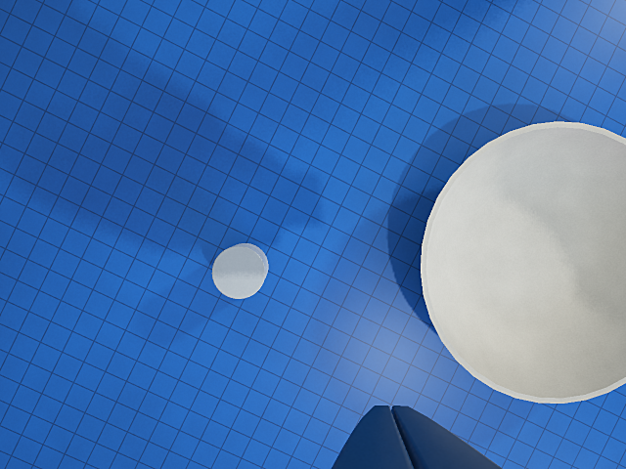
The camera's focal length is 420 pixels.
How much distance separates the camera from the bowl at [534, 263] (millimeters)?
256
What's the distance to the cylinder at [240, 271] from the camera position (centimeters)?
22.1
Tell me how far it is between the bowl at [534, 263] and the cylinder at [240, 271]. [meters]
0.177
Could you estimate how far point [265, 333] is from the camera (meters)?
0.253
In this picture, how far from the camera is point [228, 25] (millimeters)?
246
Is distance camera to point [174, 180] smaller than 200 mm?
nope
